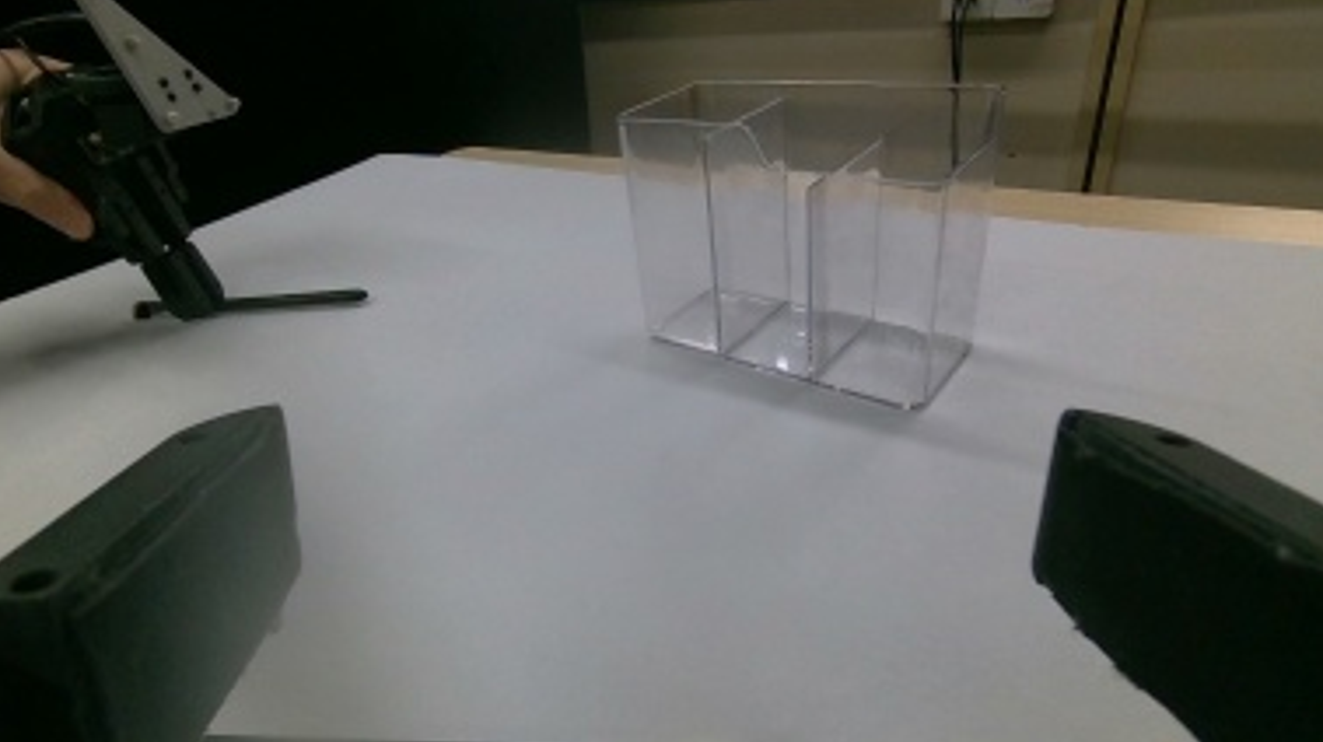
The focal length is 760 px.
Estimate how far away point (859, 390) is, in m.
0.286
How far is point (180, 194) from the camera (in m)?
0.439
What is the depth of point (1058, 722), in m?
0.171
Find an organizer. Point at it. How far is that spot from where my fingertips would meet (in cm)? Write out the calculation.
Where the fingertips would meet: at (654, 424), depth: about 11.2 cm
Organizer: at (810, 183), depth: about 25.6 cm
Forward = object depth - fingertip depth = 25.6 - 11.2 = 14.4 cm
Right of the fingertips: about 6.4 cm
Down from the fingertips: about -7.3 cm
Total distance = sqrt(forward^2 + right^2 + down^2) = sqrt(14.4^2 + 6.4^2 + (-7.3)^2) = 17.4 cm
